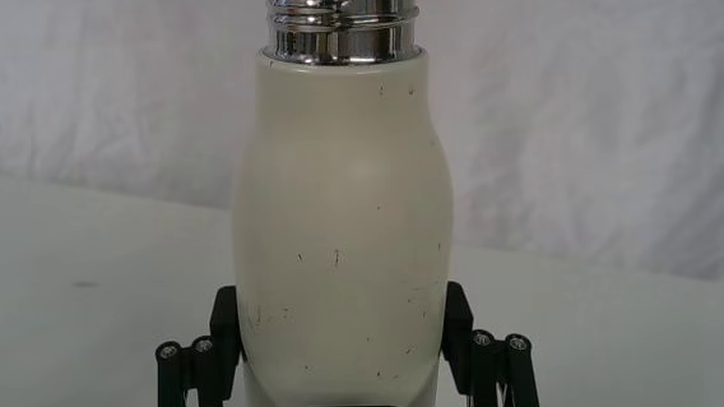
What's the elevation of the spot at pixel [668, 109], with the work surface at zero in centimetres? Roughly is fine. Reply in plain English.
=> Its height is 15 centimetres.
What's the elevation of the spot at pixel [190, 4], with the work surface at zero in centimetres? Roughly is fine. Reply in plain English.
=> It's 21 centimetres up.
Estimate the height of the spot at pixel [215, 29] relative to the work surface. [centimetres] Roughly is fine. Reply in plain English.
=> Its height is 18 centimetres.
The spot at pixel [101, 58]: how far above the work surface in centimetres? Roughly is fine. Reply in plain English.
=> Its height is 14 centimetres.
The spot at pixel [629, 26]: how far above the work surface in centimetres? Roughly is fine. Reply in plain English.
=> It's 23 centimetres up.
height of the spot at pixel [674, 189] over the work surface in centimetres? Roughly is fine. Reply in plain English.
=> It's 7 centimetres up.
